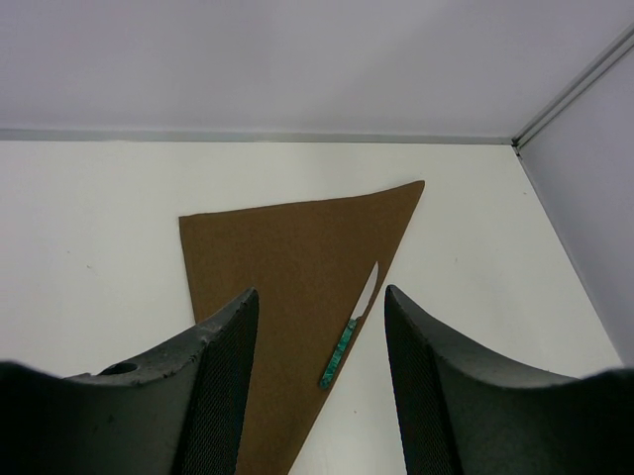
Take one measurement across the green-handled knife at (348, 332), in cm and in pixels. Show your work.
True size ≈ 21.9 cm
Edges: (322, 388), (378, 270)
Apparent size = √((378 − 322)² + (388 − 270)²) = 131 px
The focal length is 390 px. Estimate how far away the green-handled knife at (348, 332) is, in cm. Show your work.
Distance = focal length × true size ÷ apparent size = 390 × 21.9 ÷ 131 = 65.2 cm
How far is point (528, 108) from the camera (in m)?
0.878
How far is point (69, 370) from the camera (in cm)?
48.9
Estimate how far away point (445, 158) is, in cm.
85.5
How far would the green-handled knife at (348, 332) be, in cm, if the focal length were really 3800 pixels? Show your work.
Distance = focal length × true size ÷ apparent size = 3800 × 21.9 ÷ 131 = 635.3 cm
